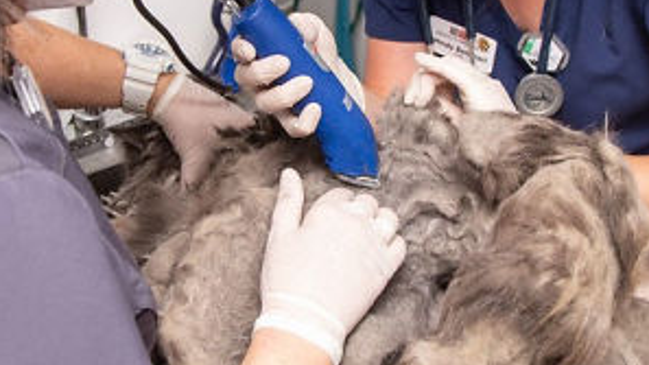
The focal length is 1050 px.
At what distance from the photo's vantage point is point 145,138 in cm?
139

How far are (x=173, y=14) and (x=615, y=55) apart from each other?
0.76m

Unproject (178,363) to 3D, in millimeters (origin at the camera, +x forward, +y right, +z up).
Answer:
(991, -137, -169)

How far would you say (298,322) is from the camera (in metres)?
0.90

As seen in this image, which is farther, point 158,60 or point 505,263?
point 158,60

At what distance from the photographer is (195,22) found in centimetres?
184

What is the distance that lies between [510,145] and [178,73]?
1.78ft

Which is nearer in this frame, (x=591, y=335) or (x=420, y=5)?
(x=591, y=335)

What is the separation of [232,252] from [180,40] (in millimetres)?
839

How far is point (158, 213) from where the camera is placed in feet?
4.22

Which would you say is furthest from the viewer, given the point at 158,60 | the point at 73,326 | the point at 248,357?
the point at 158,60

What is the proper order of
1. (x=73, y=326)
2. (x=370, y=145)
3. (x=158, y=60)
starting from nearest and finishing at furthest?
(x=73, y=326), (x=370, y=145), (x=158, y=60)

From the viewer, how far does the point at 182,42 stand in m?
1.83

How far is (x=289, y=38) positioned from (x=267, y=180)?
0.59ft

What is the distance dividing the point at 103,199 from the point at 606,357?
776 millimetres

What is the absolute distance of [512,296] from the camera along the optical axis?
950mm

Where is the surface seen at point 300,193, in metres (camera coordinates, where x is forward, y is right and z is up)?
(1.08, -0.02, -0.01)

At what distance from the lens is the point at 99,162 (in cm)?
168

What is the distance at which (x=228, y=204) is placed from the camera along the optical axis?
1145 mm

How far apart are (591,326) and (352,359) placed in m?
0.22

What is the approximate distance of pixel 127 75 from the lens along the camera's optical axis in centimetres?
141

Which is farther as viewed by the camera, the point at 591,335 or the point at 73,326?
the point at 591,335

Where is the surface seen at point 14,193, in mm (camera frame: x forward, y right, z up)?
(651, -193, -7)
